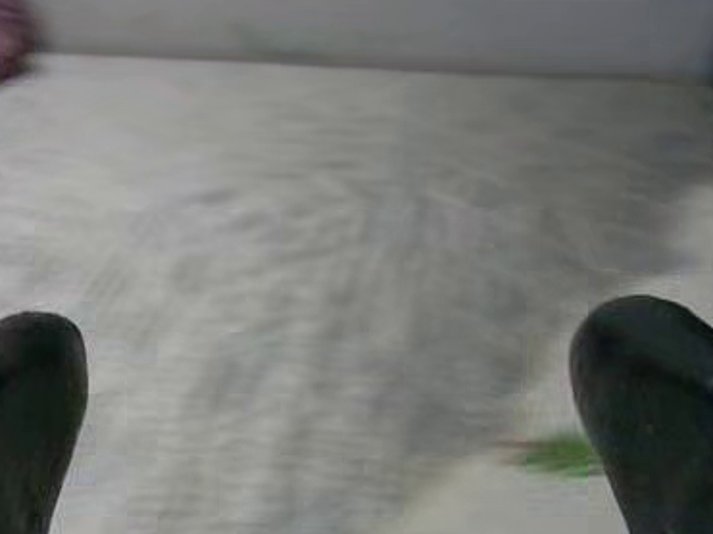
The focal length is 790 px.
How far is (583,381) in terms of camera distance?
102 mm

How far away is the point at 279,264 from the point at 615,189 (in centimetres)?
43.8

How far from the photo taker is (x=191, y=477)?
1.671 ft

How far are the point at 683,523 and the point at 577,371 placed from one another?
0.03 m

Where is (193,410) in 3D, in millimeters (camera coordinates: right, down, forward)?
(-122, 107, 570)

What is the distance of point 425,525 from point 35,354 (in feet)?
0.99

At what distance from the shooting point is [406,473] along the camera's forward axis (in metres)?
0.53

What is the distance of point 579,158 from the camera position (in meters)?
1.05

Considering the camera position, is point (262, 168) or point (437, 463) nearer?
point (437, 463)

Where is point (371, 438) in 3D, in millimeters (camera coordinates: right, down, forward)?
(10, 123, 556)

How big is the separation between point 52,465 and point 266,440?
46.8 centimetres

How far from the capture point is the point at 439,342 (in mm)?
671

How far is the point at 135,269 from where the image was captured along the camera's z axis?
0.75 m

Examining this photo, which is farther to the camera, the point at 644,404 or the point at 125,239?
the point at 125,239

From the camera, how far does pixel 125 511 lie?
478mm

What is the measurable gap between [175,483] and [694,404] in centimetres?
47.1

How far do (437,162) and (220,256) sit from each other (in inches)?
14.27

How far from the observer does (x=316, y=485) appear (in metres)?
0.51

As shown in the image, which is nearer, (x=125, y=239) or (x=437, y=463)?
(x=437, y=463)

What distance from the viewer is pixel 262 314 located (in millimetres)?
693

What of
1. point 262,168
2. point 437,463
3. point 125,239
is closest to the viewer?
point 437,463

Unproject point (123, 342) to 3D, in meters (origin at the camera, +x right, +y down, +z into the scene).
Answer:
(-0.196, 0.064, 0.641)

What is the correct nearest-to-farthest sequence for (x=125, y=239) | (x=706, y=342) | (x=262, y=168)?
(x=706, y=342) → (x=125, y=239) → (x=262, y=168)
